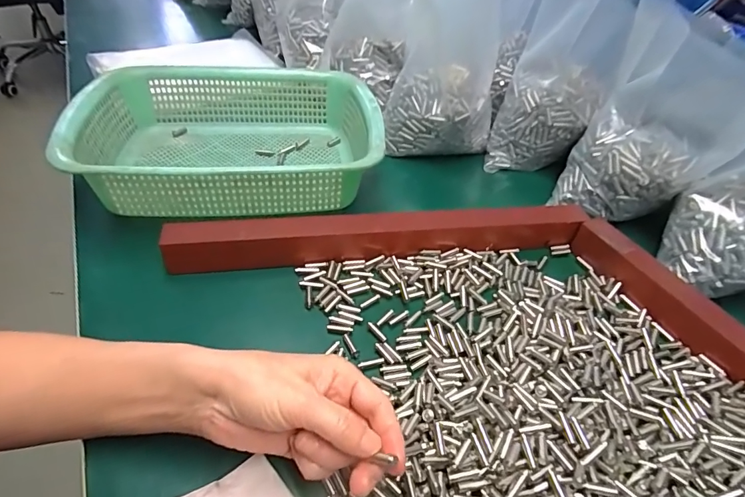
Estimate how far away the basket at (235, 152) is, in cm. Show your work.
Endpoints: (47, 141), (384, 141)
Physical span ~ 37.4 cm
Span in the image = 384 - 47 = 337 px
Focal length ~ 440 px
Distance from the camera = focal length * physical span / span in the image = 440 * 37.4 / 337 = 48.8 cm
